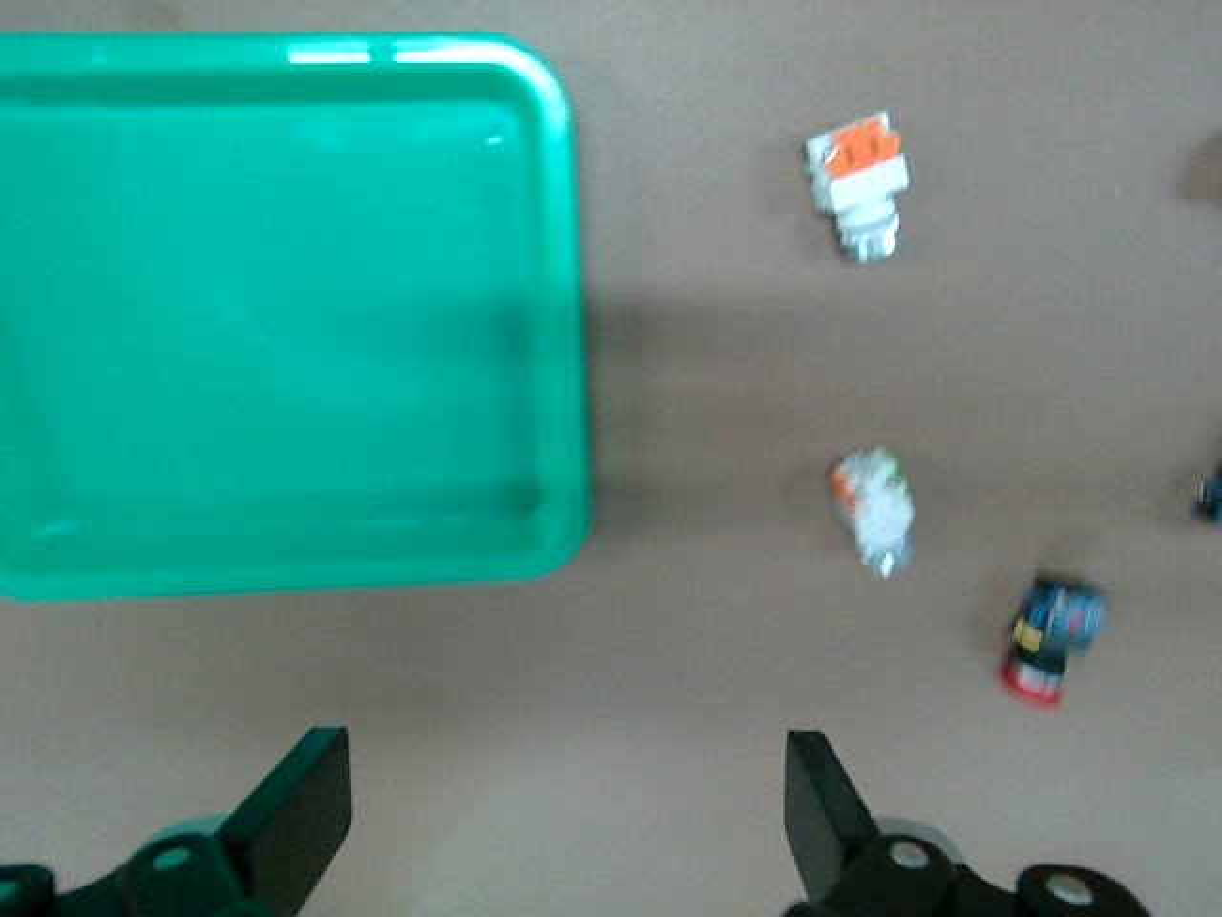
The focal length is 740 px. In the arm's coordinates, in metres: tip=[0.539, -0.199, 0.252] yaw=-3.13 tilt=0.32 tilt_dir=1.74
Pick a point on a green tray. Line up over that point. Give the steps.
Green tray: pixel (294, 363)
Where the gripper would land: (571, 407)
Gap right in the picture: about -0.143 m
Gap up in the picture: about 0.023 m
Picture right, in the arm's axes = (cos(yaw), sin(yaw)) = (cos(-3.13), sin(-3.13)) = (-1.000, -0.012)
Picture up, in the arm's axes = (-sin(yaw), cos(yaw)) = (0.012, -1.000)
Move = gap right * picture right + gap up * picture up = -0.143 * (-1.000, -0.012) + 0.023 * (0.012, -1.000) = (0.143, -0.021) m
Target = tip + move = (0.539, -0.199) + (0.143, -0.021) = (0.682, -0.220) m
Length of the move = sqrt(0.143^2 + (-0.021)^2) = 0.145 m
Lined up before moving (within 0.02 m)? 0.145 >= 0.02, so no
